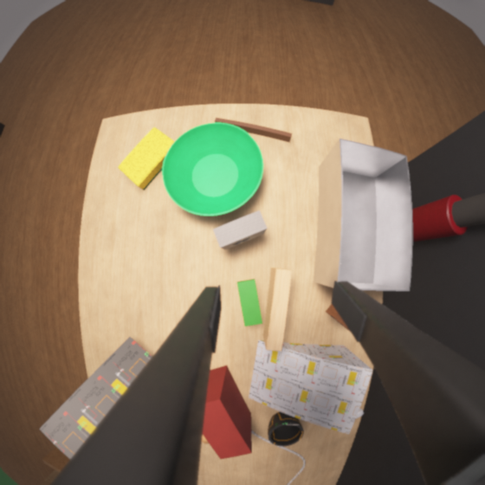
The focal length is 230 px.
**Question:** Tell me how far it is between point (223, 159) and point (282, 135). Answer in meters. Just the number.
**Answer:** 0.112

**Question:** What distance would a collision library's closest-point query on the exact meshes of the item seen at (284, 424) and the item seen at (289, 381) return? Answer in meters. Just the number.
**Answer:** 0.018

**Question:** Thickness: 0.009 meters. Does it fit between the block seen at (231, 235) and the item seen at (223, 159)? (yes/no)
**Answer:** yes

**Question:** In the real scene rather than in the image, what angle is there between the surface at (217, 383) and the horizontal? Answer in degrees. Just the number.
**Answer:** 90

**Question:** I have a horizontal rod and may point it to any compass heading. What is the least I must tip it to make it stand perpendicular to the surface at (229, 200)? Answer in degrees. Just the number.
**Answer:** 47

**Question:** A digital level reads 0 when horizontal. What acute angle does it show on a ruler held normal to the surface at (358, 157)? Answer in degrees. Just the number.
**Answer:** 0

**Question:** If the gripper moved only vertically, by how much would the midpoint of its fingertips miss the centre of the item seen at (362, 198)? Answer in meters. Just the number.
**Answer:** 0.176

